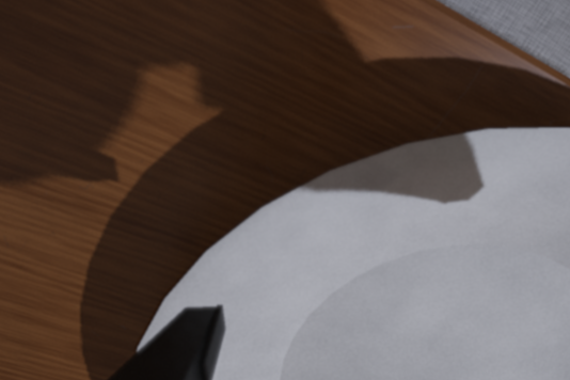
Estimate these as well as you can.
I can touch the spot at pixel (13, 90) with my fingertips by moving 3.8 inches left, 1.6 inches up and 1.3 inches forward.
The along-axis distance from the fingertips to the spot at pixel (16, 260) works out to 1.3 inches.
The left/right gap between the gripper fingers and the spot at pixel (16, 260) measures 4.3 inches left.
